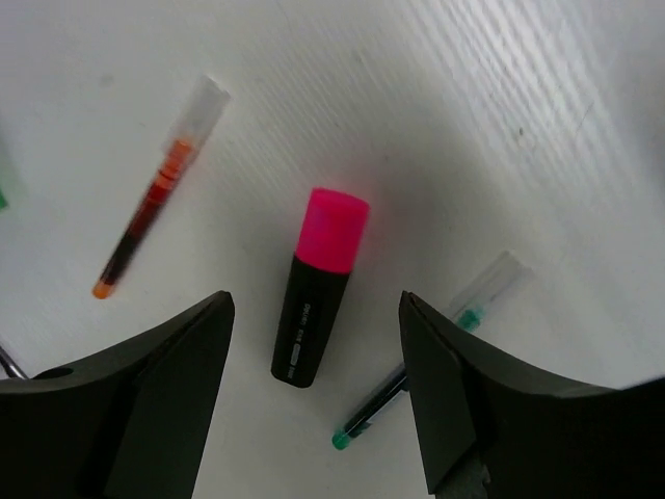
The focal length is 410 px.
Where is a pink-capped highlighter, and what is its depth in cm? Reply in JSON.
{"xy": [317, 300], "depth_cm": 18.8}
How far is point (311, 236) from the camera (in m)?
0.177
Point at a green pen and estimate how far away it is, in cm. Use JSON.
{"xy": [387, 395], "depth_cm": 20.7}
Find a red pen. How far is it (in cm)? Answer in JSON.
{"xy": [152, 208], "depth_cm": 20.3}
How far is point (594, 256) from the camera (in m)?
0.165
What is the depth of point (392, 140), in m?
0.169
